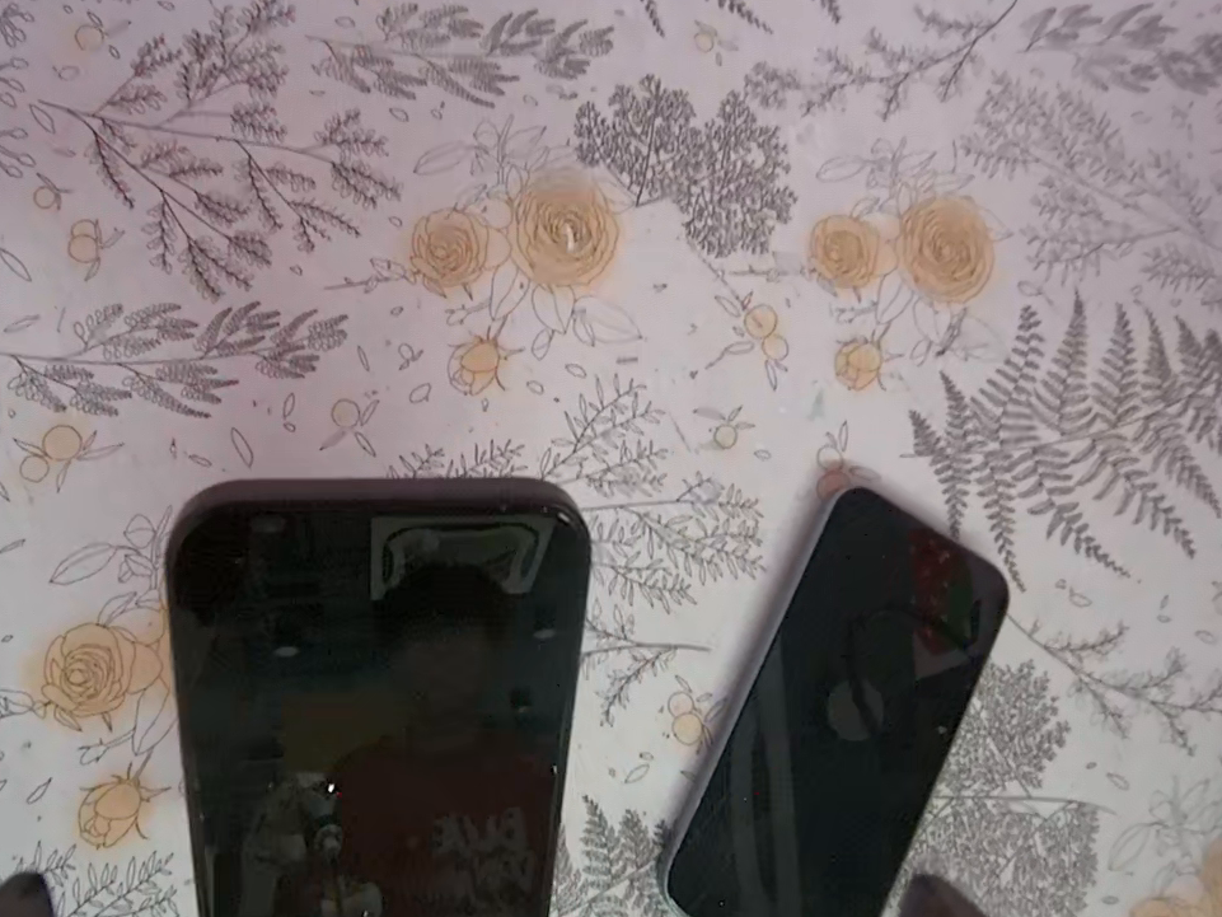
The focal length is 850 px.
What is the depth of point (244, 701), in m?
0.145
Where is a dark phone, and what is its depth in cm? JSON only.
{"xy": [375, 614], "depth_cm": 14.1}
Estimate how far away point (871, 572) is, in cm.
28.2
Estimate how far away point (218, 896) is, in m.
0.162
